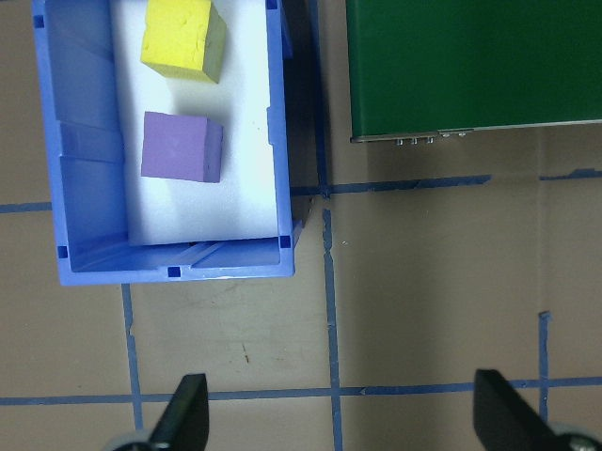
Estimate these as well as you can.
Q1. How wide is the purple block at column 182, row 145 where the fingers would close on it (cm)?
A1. ~7.9cm

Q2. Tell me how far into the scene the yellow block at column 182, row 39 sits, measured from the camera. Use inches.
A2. ~15.5in

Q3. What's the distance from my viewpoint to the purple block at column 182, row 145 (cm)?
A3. ~40.6cm

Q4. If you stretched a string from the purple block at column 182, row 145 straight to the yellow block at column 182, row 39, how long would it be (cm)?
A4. ~9.4cm

